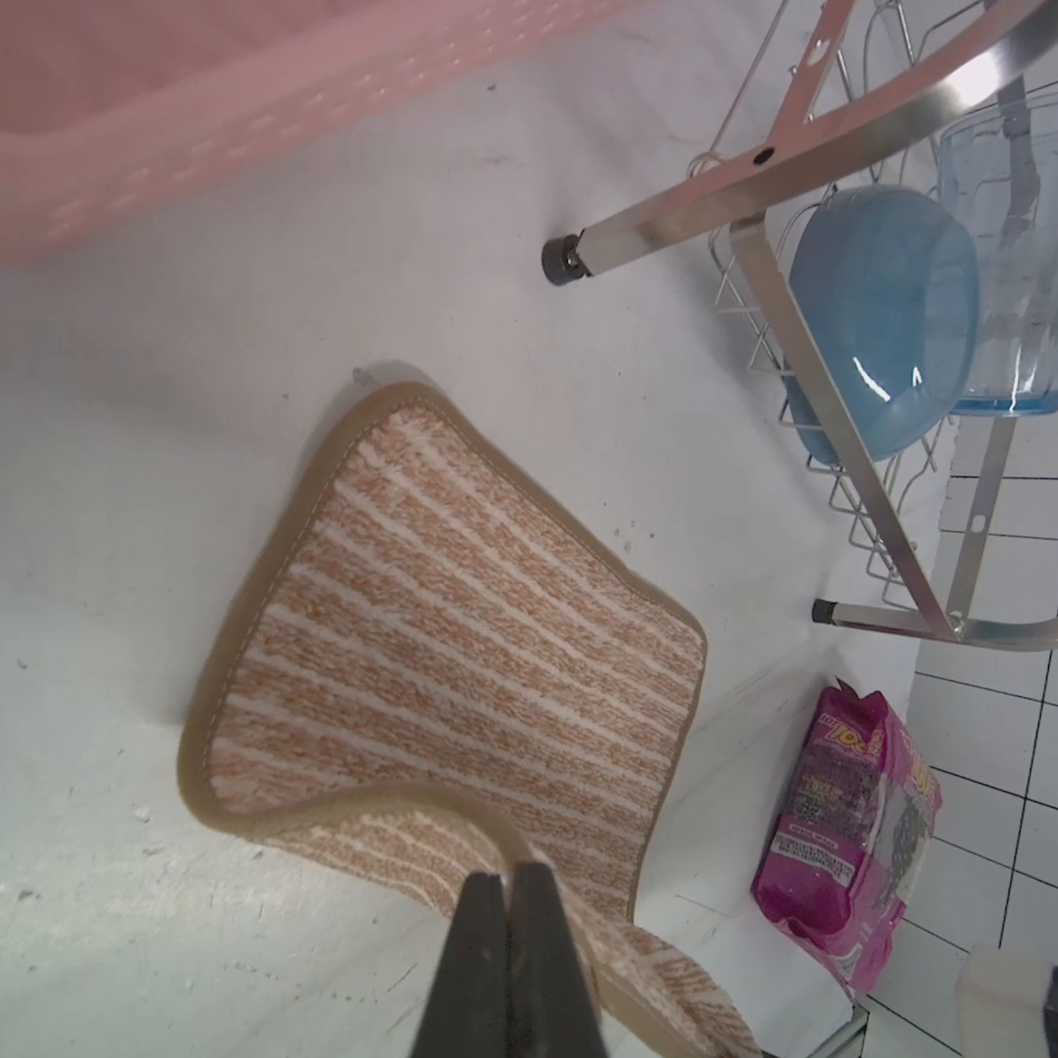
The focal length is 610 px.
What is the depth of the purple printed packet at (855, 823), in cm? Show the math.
True size ~ 15.3 cm
Edge pixels: (809, 952), (895, 714)
Size in pixels = sqrt((895 - 809)**2 + (952 - 714)**2) = 253 px
Distance from the camera = focal length * true size / size in pixels = 610 * 15.3 / 253 = 36.9 cm
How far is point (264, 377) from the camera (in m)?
0.174
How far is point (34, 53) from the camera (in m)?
0.131
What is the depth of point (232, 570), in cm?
17.5
